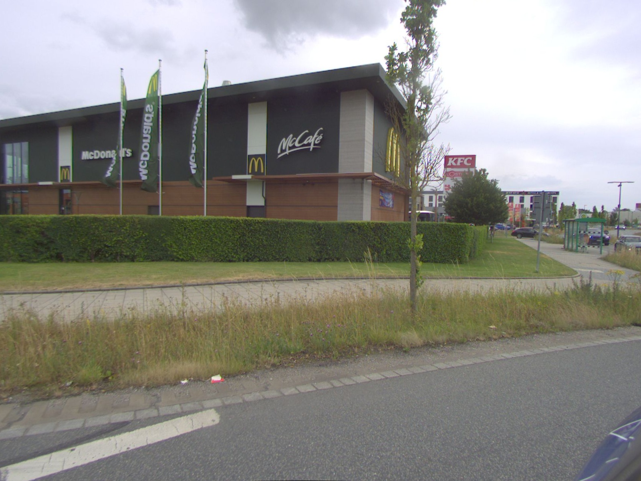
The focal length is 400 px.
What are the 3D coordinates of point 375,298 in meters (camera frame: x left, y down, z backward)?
(-1.04, 1.06, -7.62)

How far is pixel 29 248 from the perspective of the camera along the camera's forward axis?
1270 cm

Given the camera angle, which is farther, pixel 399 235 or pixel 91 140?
pixel 91 140

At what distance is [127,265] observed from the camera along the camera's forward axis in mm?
12051

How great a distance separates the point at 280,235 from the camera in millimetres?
14993

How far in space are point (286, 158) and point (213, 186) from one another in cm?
572

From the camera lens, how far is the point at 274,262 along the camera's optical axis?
1432cm

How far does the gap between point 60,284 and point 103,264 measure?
12.7 feet

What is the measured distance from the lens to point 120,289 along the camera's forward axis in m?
8.27

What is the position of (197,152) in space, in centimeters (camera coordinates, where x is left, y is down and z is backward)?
(669, -457, -2128)

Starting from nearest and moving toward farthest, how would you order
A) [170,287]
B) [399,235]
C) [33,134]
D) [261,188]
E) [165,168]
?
1. [170,287]
2. [399,235]
3. [261,188]
4. [165,168]
5. [33,134]

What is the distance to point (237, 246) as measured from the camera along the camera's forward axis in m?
14.5

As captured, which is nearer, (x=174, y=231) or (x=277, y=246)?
(x=174, y=231)

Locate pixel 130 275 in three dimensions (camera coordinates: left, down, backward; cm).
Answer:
(481, 85, -987)

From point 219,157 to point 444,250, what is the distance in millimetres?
15907

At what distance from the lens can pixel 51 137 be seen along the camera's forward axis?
108 ft

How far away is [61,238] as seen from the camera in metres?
12.8

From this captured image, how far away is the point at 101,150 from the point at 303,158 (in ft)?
56.7

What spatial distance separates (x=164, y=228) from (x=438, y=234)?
10.9 m

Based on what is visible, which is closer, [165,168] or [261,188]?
[261,188]

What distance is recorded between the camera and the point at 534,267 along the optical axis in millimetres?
16144

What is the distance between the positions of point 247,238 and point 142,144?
12.2m

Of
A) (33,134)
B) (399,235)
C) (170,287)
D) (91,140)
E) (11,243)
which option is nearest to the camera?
(170,287)
